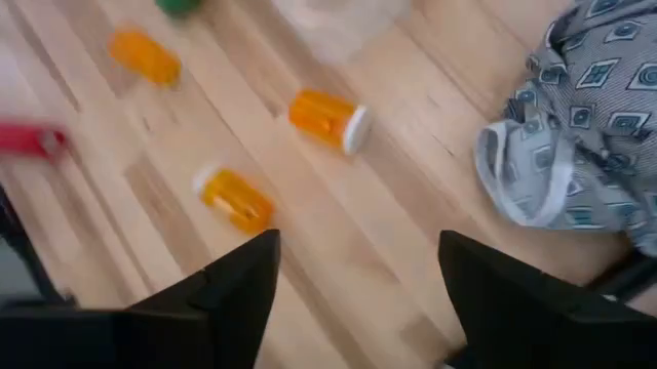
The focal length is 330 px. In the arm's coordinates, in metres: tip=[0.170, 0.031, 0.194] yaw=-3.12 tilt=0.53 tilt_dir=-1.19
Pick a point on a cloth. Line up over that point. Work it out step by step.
Cloth: at (567, 155)
Going straight down, the gripper lands at: (385, 235)
Error right in the picture: about 0.136 m
Error up in the picture: about 0.060 m
Picture right, in the arm's axes = (cos(yaw), sin(yaw)) = (cos(-3.12), sin(-3.12)) = (-1.000, -0.022)
Picture up, in the arm's axes = (-sin(yaw), cos(yaw)) = (0.022, -1.000)
Move = error right * picture right + error up * picture up = 0.136 * (-1.000, -0.022) + 0.060 * (0.022, -1.000) = (-0.135, -0.063) m
New position = tip + move = (0.170, 0.031) + (-0.135, -0.063) = (0.035, -0.032) m
Length of the move = sqrt((-0.135)^2 + (-0.063)^2) = 0.149 m
Lined up to begin with (within 0.02 m)? 0.149 >= 0.02, so no
